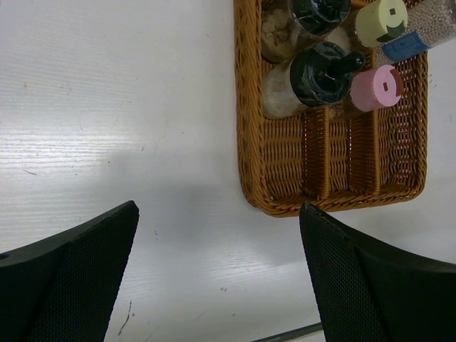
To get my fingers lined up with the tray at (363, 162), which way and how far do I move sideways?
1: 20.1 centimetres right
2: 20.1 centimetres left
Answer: 1
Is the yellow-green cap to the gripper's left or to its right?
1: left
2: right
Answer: 2
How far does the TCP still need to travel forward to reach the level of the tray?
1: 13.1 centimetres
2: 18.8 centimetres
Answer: 2
